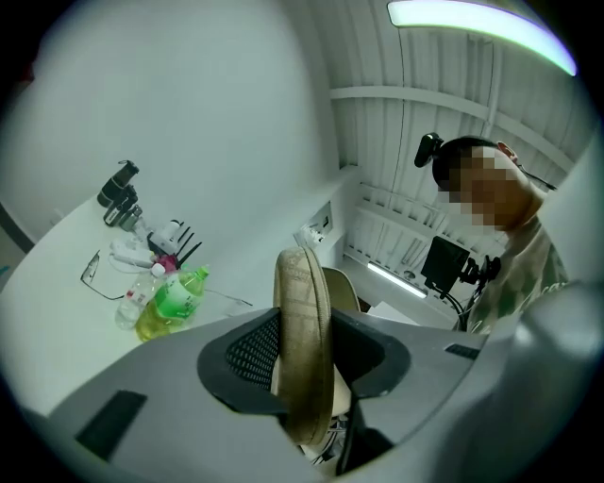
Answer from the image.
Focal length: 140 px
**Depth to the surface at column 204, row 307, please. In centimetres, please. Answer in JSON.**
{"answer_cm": 97.7}

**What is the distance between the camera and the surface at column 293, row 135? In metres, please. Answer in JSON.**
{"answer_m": 1.084}

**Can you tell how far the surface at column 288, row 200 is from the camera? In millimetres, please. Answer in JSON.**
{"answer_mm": 1380}

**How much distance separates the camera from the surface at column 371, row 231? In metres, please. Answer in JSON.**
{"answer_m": 2.470}

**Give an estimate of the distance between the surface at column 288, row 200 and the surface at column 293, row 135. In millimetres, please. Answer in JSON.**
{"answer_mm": 606}

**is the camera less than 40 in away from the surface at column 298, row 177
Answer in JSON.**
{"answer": false}

